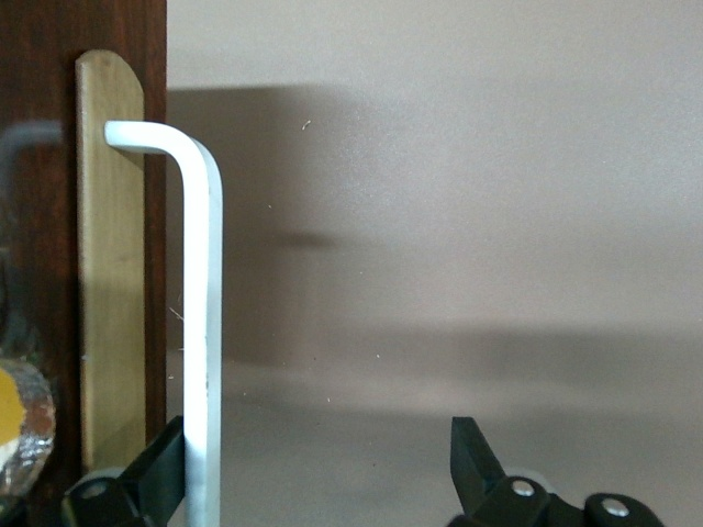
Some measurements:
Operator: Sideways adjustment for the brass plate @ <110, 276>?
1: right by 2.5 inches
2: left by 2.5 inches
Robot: 2
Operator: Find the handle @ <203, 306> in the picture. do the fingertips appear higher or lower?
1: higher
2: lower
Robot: 2
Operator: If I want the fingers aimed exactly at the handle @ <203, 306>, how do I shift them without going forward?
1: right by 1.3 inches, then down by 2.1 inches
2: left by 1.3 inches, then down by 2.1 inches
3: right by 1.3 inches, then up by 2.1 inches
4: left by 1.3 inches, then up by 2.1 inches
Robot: 4
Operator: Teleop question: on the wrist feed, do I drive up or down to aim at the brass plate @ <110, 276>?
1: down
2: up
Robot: 2
